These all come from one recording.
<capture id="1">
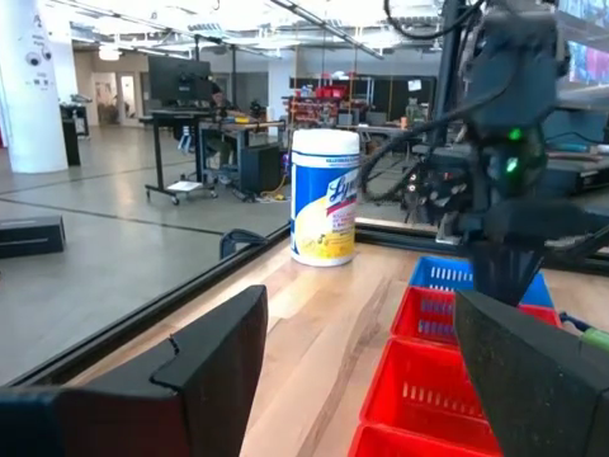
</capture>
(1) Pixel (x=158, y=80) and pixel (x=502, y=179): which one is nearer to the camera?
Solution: pixel (x=502, y=179)
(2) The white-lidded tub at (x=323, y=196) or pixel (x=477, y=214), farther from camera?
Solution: white-lidded tub at (x=323, y=196)
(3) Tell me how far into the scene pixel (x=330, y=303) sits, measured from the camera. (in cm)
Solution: 51.7
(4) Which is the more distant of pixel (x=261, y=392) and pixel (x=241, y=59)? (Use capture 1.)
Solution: pixel (x=241, y=59)
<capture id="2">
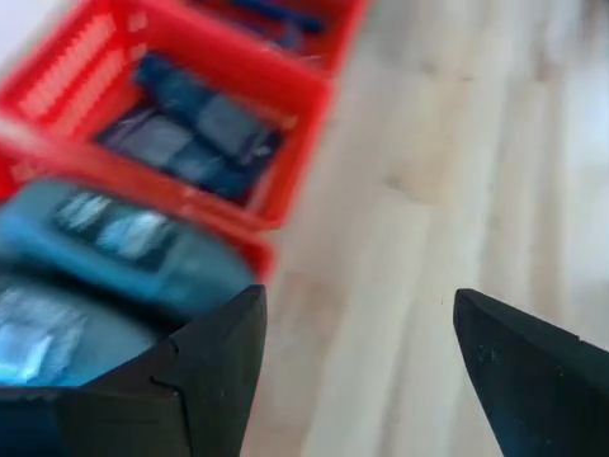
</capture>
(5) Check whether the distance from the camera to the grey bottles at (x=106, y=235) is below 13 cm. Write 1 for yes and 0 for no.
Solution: 0
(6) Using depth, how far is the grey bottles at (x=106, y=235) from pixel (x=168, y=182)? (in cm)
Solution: 5.3
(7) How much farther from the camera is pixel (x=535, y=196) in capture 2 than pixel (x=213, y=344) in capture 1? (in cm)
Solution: 27.9
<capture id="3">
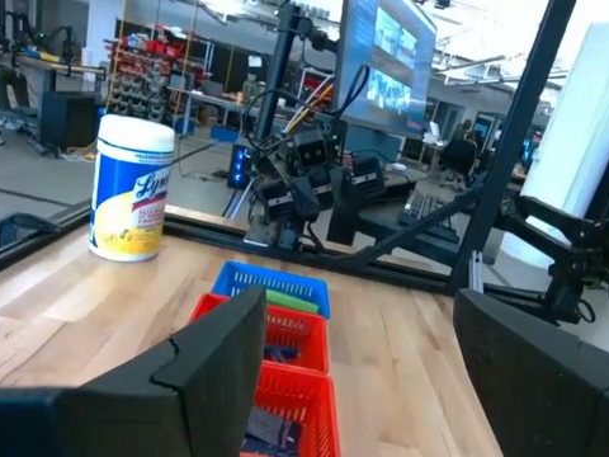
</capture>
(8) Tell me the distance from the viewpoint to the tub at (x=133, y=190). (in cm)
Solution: 58.8
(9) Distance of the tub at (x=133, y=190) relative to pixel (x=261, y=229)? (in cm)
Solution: 24.3
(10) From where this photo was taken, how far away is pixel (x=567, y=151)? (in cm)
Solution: 268.3
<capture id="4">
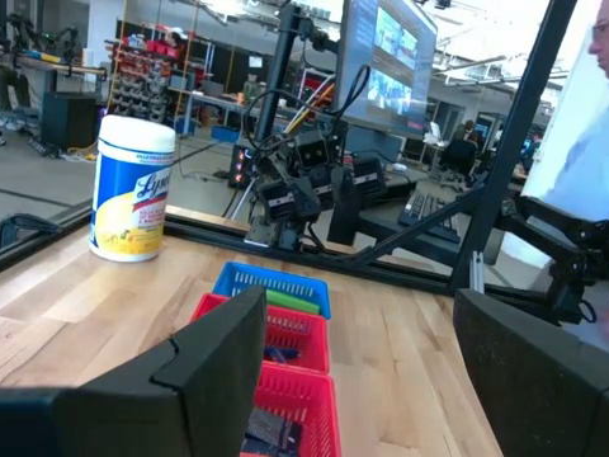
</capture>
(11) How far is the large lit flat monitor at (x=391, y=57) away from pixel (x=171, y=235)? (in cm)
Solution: 70.2
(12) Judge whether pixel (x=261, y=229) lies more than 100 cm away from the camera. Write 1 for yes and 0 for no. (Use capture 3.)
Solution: 0
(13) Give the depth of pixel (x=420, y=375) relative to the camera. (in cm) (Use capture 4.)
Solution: 52.9
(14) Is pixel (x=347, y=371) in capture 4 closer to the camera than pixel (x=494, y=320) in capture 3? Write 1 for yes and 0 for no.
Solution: 0
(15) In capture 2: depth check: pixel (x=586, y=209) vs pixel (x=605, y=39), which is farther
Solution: pixel (x=605, y=39)
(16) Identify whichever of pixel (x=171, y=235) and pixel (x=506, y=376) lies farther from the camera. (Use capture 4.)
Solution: pixel (x=171, y=235)
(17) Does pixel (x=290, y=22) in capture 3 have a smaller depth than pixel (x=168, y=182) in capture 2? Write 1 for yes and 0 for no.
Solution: 0
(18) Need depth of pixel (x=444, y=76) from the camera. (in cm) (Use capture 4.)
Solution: 421.7
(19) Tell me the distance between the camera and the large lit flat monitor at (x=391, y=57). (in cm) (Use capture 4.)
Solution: 103.5
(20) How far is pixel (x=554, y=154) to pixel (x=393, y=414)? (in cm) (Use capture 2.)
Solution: 29.0
